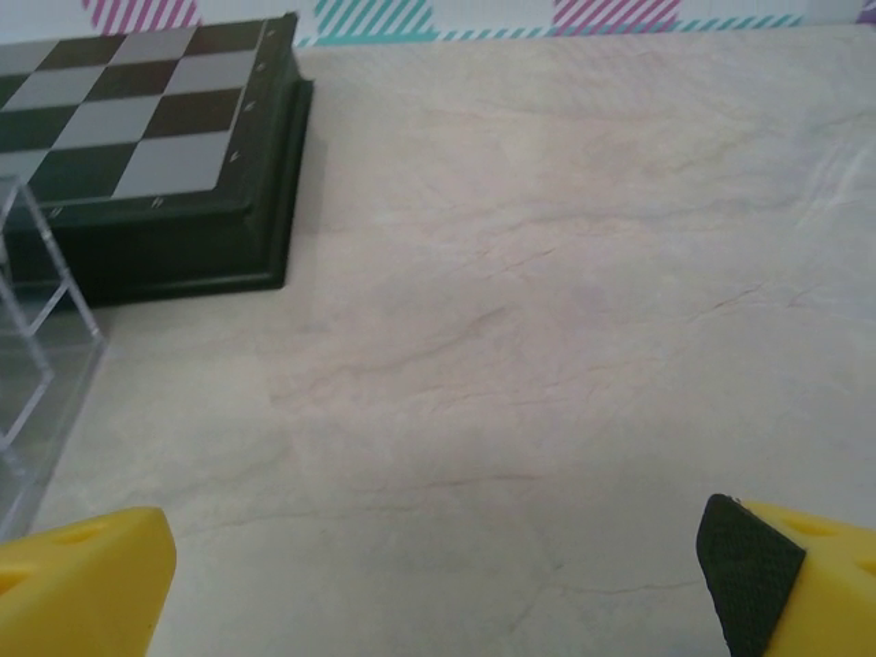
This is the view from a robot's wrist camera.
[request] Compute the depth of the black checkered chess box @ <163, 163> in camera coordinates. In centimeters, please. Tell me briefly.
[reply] The depth of the black checkered chess box @ <163, 163> is 21.9 cm.
